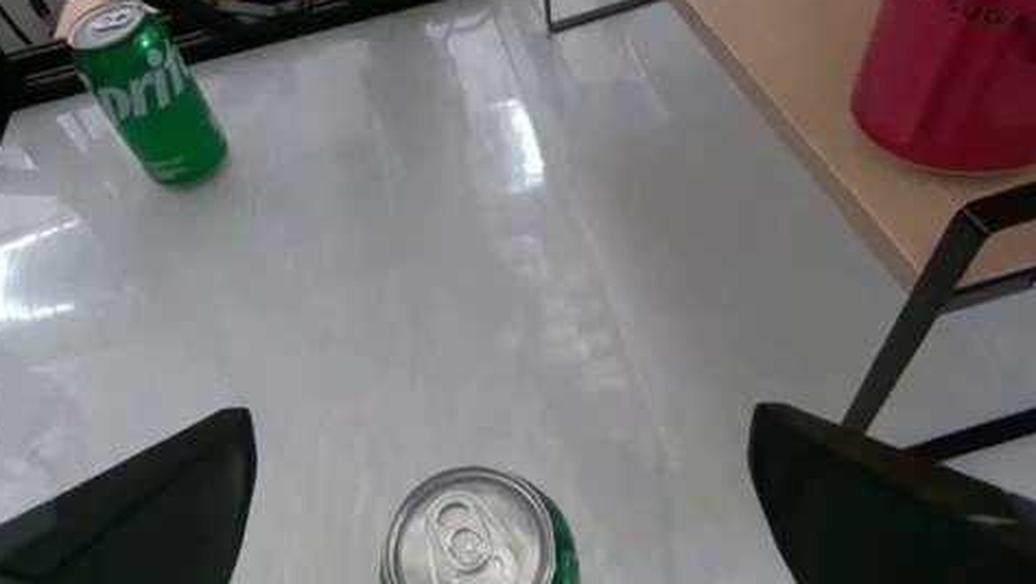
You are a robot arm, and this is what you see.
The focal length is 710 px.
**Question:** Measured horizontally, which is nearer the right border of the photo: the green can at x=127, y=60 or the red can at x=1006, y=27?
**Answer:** the red can

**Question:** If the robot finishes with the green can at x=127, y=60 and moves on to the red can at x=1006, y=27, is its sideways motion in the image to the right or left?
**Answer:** right

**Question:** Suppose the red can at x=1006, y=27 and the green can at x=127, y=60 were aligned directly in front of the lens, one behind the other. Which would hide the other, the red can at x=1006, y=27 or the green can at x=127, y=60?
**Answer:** the red can

